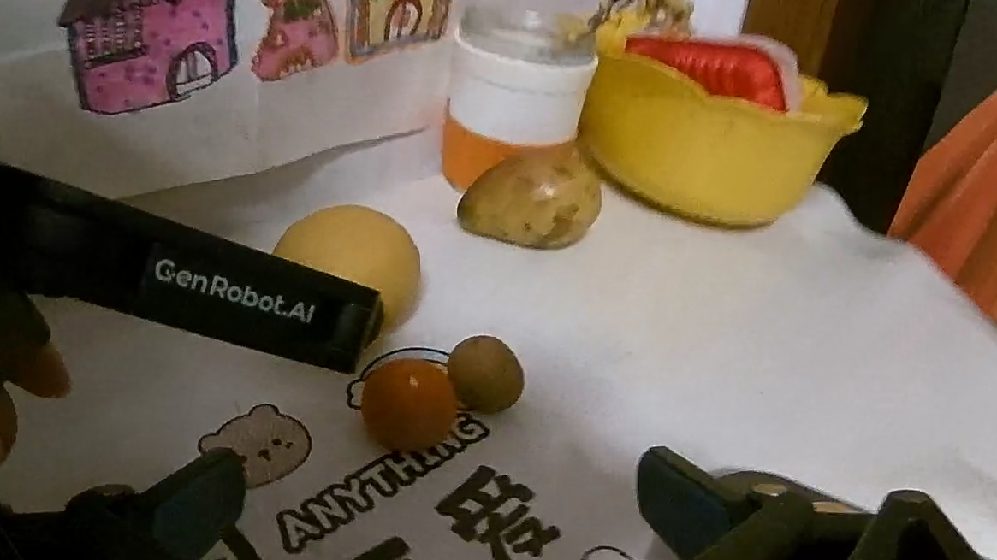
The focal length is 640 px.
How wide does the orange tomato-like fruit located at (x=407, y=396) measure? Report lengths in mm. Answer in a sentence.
Measured across, the orange tomato-like fruit located at (x=407, y=396) comes to 33 millimeters.

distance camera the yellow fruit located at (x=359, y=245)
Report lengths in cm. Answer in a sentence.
Looking through the camera, the yellow fruit located at (x=359, y=245) is about 23.4 centimeters away.

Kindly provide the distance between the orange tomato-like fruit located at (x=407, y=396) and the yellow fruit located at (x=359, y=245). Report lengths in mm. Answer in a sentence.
The direct distance between the orange tomato-like fruit located at (x=407, y=396) and the yellow fruit located at (x=359, y=245) works out to 60 millimeters.

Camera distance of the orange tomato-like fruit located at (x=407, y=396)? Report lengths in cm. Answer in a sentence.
Looking through the camera, the orange tomato-like fruit located at (x=407, y=396) is about 21.0 centimeters away.

